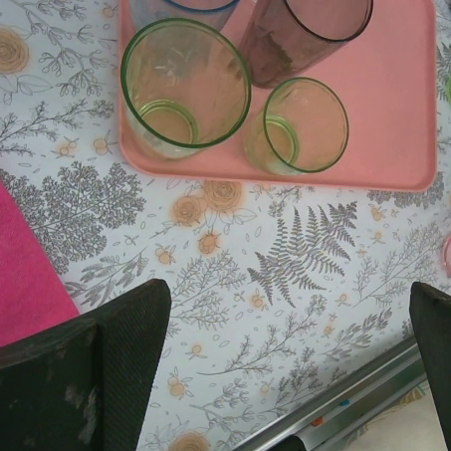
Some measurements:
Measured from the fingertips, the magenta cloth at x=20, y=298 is 27.4cm away.
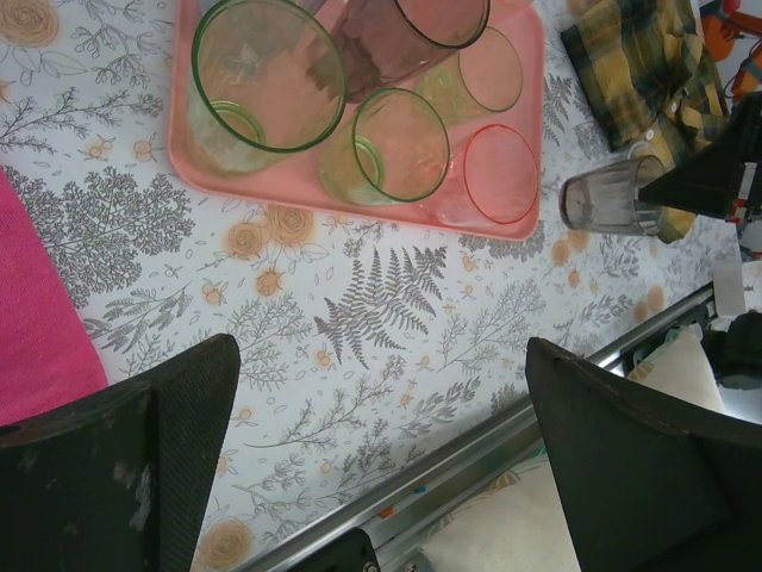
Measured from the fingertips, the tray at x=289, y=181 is 27.3cm away.
